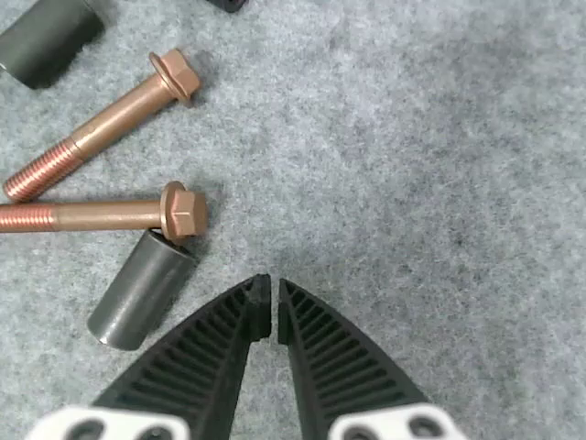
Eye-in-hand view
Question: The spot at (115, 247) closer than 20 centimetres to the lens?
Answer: yes

